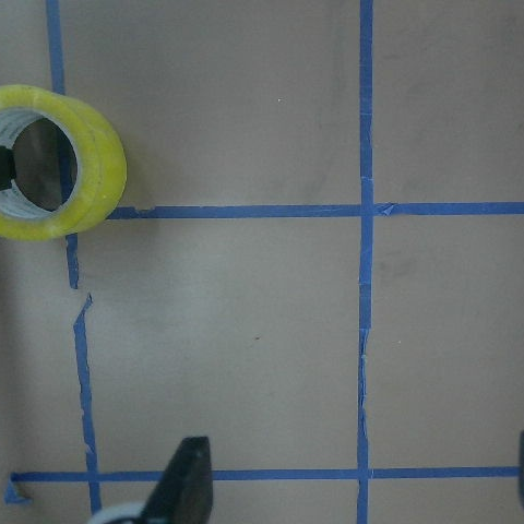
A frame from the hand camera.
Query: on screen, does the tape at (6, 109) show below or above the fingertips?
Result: above
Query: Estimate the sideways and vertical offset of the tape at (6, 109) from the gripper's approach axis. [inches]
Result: 9 inches to the left and 6 inches up
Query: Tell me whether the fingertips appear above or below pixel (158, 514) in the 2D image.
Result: above
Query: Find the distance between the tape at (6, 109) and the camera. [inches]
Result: roughly 14 inches
